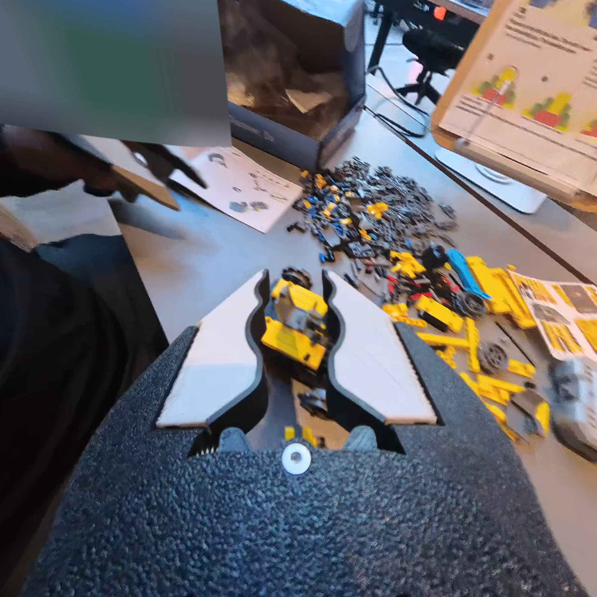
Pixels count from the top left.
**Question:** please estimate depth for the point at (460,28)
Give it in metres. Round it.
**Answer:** 1.46 m

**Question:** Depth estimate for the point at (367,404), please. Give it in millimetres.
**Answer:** 67 mm

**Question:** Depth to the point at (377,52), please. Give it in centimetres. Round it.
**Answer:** 206 cm

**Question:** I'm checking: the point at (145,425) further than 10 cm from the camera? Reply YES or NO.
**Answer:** NO

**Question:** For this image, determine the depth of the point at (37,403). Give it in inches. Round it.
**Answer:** 9 in

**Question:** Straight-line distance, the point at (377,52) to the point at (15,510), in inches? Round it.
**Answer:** 119 in

